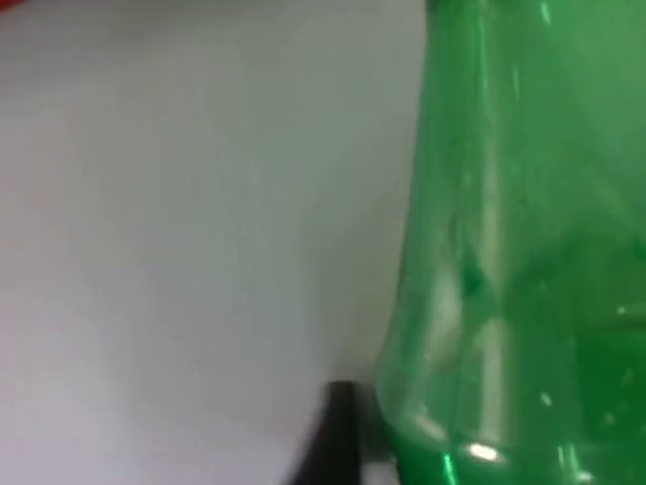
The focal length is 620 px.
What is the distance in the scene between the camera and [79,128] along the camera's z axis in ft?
0.359

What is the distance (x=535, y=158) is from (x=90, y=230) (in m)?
0.083

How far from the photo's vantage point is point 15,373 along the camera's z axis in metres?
0.118

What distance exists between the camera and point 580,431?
5.02 inches

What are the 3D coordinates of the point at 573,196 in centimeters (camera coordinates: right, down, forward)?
(4.7, -1.1, 11.9)

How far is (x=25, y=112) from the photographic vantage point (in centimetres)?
10.8

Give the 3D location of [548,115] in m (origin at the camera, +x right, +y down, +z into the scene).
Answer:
(0.041, -0.026, 0.116)

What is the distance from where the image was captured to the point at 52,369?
0.388ft

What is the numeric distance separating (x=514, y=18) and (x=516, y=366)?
6.5cm

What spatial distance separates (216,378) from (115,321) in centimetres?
2.2

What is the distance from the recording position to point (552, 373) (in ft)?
0.409

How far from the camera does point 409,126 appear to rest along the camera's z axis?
11.2 cm

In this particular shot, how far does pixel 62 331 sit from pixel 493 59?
9.4 centimetres

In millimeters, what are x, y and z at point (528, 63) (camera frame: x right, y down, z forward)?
(37, -35, 113)

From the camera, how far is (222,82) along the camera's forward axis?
10.9 cm

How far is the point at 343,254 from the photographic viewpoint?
4.58 inches

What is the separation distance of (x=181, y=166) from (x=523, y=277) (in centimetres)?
6.8

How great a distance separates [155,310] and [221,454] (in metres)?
0.032
